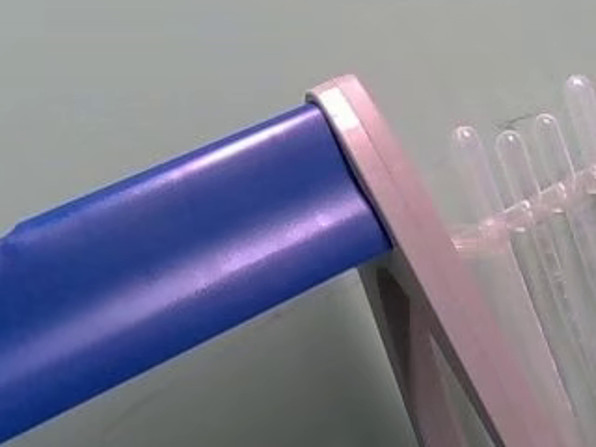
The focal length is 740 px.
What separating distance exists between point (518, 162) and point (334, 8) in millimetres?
153

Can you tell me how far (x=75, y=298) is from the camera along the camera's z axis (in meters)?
0.287

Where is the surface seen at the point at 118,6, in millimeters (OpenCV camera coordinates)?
(-100, -122, 446)

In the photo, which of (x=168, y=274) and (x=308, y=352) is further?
(x=308, y=352)

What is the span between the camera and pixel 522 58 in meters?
0.503

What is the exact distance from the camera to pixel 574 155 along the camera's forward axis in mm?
480

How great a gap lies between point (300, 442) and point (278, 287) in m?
0.193

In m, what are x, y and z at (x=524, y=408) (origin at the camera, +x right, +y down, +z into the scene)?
(0.100, 0.082, 0.309)

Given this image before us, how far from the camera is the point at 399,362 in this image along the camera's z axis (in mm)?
411

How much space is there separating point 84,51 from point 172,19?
0.172ft

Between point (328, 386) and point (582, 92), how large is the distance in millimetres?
256

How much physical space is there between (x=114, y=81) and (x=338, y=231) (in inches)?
7.86

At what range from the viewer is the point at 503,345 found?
31.2 cm

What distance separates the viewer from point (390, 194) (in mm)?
310

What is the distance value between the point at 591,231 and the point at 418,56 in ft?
0.534

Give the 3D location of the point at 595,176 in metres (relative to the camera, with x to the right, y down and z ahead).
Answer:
(0.194, -0.032, 0.463)

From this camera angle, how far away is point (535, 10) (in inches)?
19.86

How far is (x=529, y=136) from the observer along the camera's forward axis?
0.489 metres

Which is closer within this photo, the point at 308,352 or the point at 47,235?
the point at 47,235

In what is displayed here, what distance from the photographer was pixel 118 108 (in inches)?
17.60

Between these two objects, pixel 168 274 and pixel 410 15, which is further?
pixel 410 15
